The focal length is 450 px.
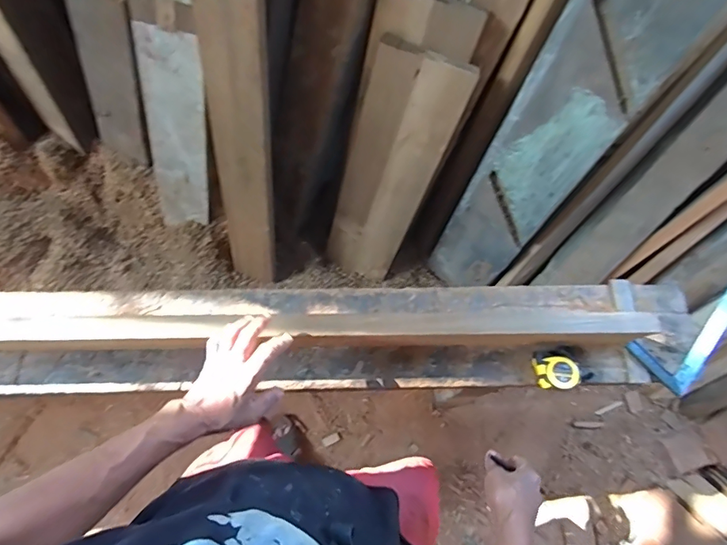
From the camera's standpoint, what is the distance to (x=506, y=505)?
22.24 inches

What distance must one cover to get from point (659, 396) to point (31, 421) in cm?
180.5

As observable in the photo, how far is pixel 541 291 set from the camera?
2.798 ft

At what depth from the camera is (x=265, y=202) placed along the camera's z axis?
1.022 metres

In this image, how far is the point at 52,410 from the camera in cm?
129.8

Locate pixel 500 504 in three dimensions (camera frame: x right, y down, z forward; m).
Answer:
(0.174, 0.294, 0.570)

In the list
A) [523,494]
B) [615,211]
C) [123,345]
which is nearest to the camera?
[523,494]

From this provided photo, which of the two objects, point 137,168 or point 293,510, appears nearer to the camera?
point 293,510

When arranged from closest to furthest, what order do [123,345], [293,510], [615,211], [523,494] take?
[293,510] → [523,494] → [123,345] → [615,211]

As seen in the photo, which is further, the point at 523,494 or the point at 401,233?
the point at 401,233

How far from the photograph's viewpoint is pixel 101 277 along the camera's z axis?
1.182m

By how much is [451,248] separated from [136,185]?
33.92 inches

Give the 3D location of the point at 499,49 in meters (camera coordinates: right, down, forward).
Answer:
(0.251, -0.412, 0.819)

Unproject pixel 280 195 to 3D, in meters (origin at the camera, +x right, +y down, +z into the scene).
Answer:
(-0.200, -0.185, 1.069)

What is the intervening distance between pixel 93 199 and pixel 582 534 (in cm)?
161.1

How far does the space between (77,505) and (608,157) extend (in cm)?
106.7

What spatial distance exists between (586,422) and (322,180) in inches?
40.14

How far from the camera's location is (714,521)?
1102 millimetres

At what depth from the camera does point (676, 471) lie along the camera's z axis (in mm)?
1203

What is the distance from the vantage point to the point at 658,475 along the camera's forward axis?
1.220 meters

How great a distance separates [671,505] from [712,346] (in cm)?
61.1

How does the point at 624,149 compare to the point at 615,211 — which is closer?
the point at 624,149

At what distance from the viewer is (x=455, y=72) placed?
796mm
